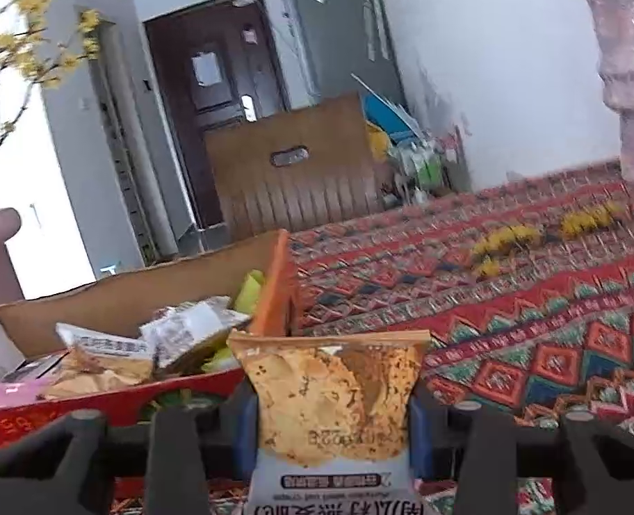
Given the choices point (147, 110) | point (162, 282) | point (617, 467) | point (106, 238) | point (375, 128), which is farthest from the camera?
point (147, 110)

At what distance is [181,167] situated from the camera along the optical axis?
185.05 inches

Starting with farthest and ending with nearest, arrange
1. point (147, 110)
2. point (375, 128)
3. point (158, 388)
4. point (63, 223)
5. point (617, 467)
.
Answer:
point (147, 110), point (63, 223), point (375, 128), point (158, 388), point (617, 467)

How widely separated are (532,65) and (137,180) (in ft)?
10.650

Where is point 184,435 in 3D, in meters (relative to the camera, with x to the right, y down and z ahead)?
(-0.022, 0.030, 0.082)

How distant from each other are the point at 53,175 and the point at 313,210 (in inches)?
81.46

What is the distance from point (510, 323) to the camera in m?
0.328

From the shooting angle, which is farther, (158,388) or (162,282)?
(162,282)

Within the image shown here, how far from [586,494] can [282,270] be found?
286 mm

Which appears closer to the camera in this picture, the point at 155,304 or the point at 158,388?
the point at 158,388

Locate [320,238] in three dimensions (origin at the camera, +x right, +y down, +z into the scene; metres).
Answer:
(0.004, -0.025, 0.657)

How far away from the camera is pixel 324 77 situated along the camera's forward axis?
297.4cm

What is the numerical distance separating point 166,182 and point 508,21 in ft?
11.673

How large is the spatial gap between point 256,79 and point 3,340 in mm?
4474

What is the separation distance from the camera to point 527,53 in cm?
113.2

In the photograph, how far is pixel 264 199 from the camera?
123.3cm

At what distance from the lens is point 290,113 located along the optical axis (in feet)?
3.979

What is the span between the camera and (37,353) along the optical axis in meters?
0.468

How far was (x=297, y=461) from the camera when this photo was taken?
0.101 m

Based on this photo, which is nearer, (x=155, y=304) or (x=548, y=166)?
(x=155, y=304)

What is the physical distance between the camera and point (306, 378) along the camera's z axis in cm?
10.8

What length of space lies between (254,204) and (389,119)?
136.0 centimetres

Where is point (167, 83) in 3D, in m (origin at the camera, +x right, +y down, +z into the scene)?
(-1.389, -1.606, 4.453)
